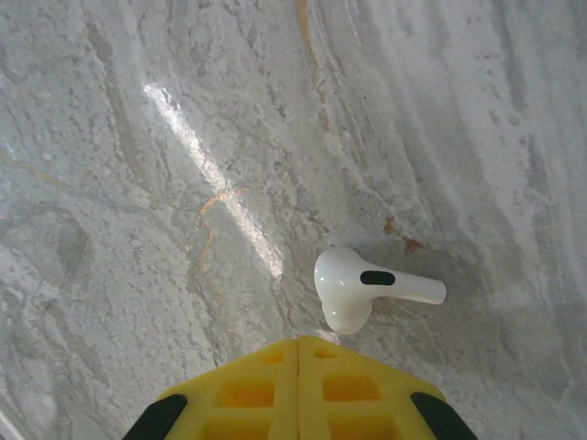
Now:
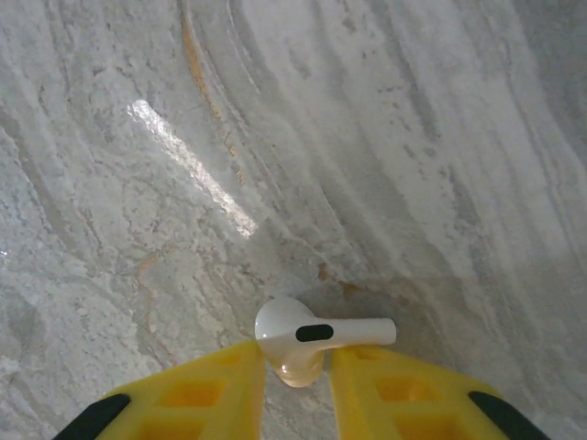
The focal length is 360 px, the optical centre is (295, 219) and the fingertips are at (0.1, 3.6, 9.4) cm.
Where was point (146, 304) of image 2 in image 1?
[204, 242]
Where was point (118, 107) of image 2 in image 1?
[217, 43]
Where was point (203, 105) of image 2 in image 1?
[302, 51]
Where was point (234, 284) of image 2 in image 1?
[298, 230]
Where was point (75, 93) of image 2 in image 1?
[176, 24]
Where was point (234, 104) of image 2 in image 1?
[333, 54]
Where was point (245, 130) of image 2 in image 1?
[339, 80]
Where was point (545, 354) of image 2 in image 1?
out of view
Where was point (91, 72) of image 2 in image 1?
[196, 6]
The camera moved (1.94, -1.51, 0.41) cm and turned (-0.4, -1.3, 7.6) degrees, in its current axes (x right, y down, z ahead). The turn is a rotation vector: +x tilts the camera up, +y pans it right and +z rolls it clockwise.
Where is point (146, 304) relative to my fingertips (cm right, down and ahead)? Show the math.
Same point in image 1: (204, 242)
Lens distortion: small
With the camera's turn undone = (204, 242) rotated by (0.4, 1.3, -7.6) degrees = (216, 251)
Shift in x = 216 − 146 = 70 px
Pixels from centre = 216 − 295 = -79 px
Depth = (focal length × move right − pixels from centre × move ahead) / shift = (360 × 1.94 − (-79) × 0.41) / 70 = (698.4 − (-32.39)) / 70 = 730.79 / 70 = 10.4 cm
Right of the camera = (x − centre x) × depth / focal length = (146 − 295) × 10.4 / 360 = -4.3 cm
Down from the camera = (y − centre y) × depth / focal length = (304 − 219) × 10.4 / 360 = 2.5 cm
From the fingertips = (right, down, depth) − fingertips = (-4.3, 2.5, 10.4) − (0.1, 3.6, 9.4) = (-4.4, -1.1, 1.0) cm
Between the fingers? maybe
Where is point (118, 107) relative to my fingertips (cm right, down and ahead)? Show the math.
Same point in image 1: (217, 43)
Lens distortion: small
With the camera's turn undone = (217, 43) rotated by (0.4, 1.3, -7.6) degrees = (203, 52)
Shift in x = 203 − 118 = 85 px
Pixels from centre = 203 − 295 = -92 px
Depth = (focal length × move right − pixels from centre × move ahead) / shift = (360 × 1.94 − (-92) × 0.41) / 85 = (698.4 − (-37.72)) / 85 = 736.12 / 85 = 8.7 cm
Right of the camera = (x − centre x) × depth / focal length = (118 − 295) × 8.7 / 360 = -4.3 cm
Down from the camera = (y − centre y) × depth / focal length = (107 − 219) × 8.7 / 360 = -2.7 cm
From the fingertips = (right, down, depth) − fingertips = (-4.3, -2.7, 8.7) − (0.1, 3.6, 9.4) = (-4.4, -6.3, -0.7) cm
Between the fingers? no
